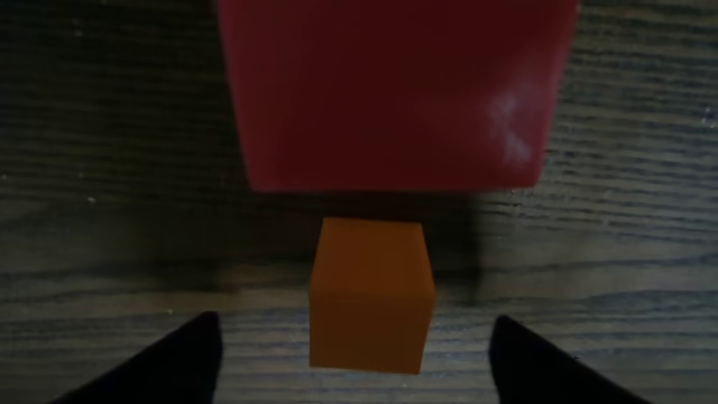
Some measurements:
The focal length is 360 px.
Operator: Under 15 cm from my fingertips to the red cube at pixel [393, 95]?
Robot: Yes
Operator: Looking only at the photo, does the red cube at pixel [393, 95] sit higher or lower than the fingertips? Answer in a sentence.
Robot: The red cube at pixel [393, 95] is higher in the photo.
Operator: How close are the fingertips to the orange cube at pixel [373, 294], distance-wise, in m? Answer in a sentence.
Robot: The distance separating the orange cube at pixel [373, 294] from the fingertips is 0.031 m.
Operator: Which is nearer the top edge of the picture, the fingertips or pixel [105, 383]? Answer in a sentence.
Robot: The fingertips are nearer the top of the picture than pixel [105, 383].
